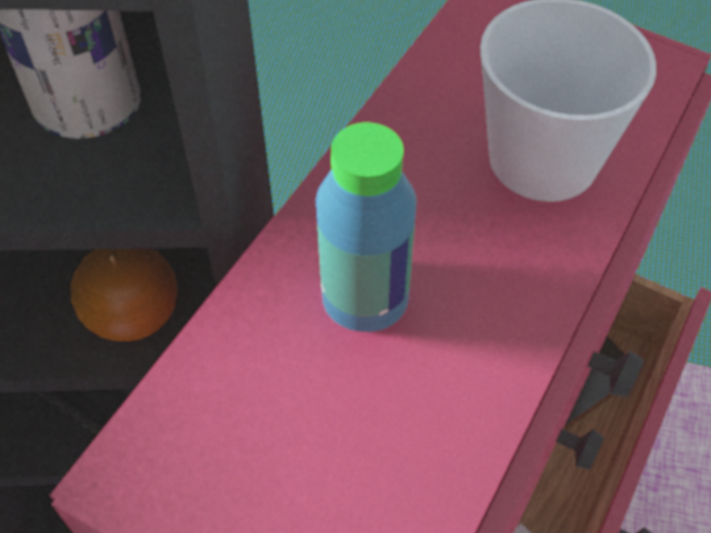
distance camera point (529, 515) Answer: 72.8 centimeters.
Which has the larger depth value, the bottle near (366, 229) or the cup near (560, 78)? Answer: The cup.
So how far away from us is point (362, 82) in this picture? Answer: 259.5 centimeters.
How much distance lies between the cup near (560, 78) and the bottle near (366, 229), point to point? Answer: 19.5 centimeters.
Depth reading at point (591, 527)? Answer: 64.4 centimeters.
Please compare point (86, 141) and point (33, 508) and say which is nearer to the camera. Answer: Point (86, 141).
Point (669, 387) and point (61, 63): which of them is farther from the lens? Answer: Point (669, 387).
